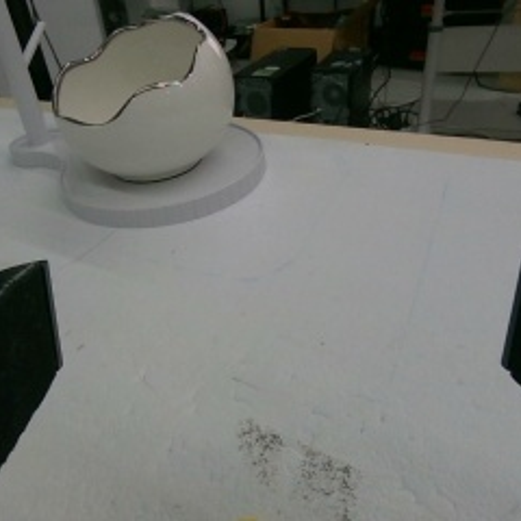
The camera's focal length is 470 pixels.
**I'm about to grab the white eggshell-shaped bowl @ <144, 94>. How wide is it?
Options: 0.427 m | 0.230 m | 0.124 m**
0.124 m

